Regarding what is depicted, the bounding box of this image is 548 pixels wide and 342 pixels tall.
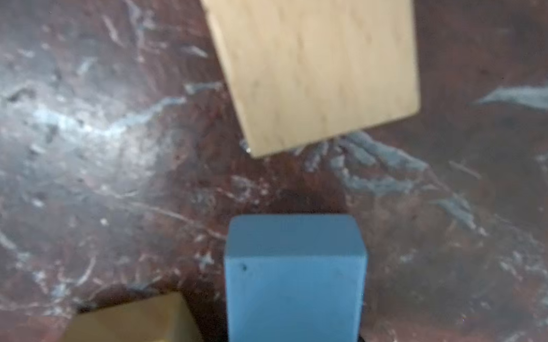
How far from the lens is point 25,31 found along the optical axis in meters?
0.062

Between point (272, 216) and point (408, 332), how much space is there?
0.196 feet

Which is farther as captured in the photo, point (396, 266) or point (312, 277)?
point (396, 266)

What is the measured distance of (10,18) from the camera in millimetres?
61

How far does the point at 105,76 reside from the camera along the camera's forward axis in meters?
0.066

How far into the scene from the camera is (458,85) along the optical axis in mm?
70

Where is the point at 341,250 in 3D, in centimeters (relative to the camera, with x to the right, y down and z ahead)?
(1.4, 1.5, 7.1)

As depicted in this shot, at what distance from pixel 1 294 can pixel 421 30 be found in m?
0.112

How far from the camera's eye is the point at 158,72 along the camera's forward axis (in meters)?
0.066

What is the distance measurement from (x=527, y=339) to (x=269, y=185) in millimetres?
99

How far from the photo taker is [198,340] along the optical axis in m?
0.096

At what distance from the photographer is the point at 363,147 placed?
0.245ft

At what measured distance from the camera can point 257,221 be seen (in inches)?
3.07

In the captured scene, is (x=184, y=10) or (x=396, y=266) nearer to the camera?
(x=184, y=10)

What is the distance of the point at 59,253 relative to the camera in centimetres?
8.5

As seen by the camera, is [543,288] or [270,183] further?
[543,288]

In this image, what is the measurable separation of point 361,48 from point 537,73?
4.5 cm

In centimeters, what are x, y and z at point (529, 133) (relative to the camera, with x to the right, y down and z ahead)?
(5.8, -0.8, 7.6)

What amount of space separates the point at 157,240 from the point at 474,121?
0.251ft

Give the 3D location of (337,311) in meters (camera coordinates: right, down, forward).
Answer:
(0.014, 0.028, 0.075)

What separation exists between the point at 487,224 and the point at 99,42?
0.096 m
